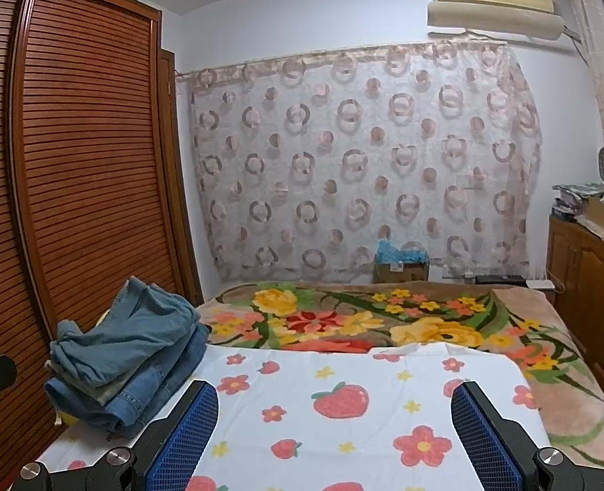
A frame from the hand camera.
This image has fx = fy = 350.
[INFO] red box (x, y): Not in the image.
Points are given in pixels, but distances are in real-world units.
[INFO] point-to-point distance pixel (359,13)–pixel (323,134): 3 ft.
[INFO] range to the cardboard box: 7 ft.
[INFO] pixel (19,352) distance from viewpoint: 2 ft.
